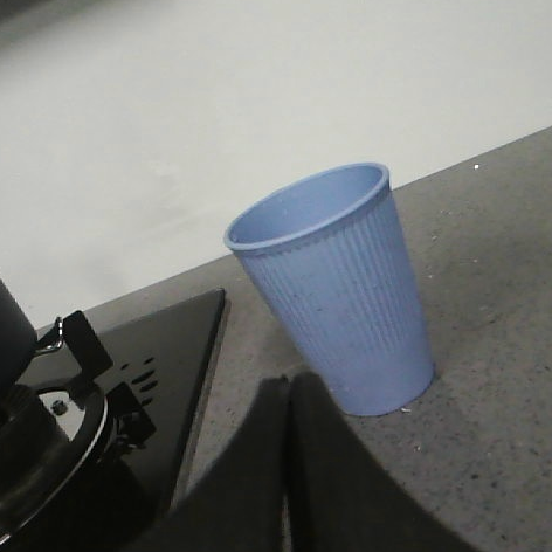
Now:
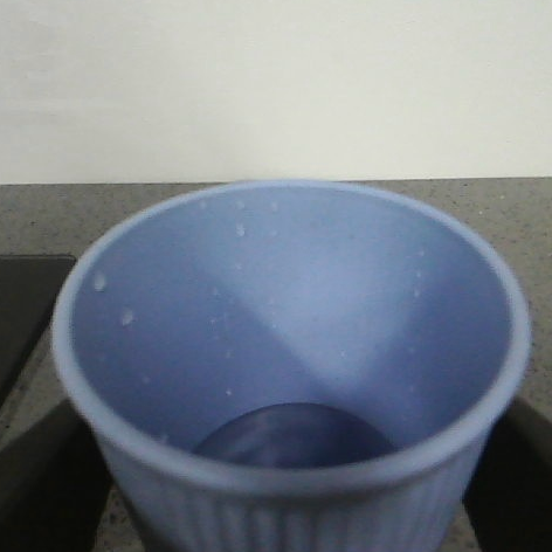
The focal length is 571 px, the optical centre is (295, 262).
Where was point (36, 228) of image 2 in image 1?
[196, 289]
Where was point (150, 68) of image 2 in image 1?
[231, 174]
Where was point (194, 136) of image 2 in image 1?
hidden
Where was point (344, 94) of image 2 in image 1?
[352, 143]
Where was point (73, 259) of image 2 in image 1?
[222, 291]
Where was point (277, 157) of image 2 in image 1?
hidden
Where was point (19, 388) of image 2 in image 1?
[218, 347]
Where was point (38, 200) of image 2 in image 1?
[191, 277]
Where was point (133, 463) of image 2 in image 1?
on the gripper
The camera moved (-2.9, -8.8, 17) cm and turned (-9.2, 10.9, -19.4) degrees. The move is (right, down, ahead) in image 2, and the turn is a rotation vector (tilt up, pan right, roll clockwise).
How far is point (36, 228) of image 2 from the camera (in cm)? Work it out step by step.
Match in image 1: (196, 289)
Lens distortion: small
Corrected for the turn = (196, 289) rotated by (9.2, -10.9, 19.4) degrees = (91, 142)
Shift in y = 142 - 228 = -86 px
Pixels from centre = 142 - 262 = -120 px
Depth = (focal length · move down - pixels from centre · move ahead) / shift = (571 · (-8.8) - (-120) · 17) / (-86) = (-5024.8 - (-2040)) / (-86) = -2984.8 / (-86) = 34.7 cm
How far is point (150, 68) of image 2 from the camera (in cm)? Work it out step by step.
Match in image 1: (231, 174)
Lens distortion: small
Corrected for the turn = (231, 174) rotated by (9.2, -10.9, 19.4) degrees = (166, 36)
Shift in y = 36 - 68 = -32 px
Pixels from centre = 36 - 262 = -226 px
Depth = (focal length · move down - pixels from centre · move ahead) / shift = (571 · (-8.8) - (-226) · 17) / (-32) = (-5024.8 - (-3842)) / (-32) = -1182.8 / (-32) = 37.0 cm
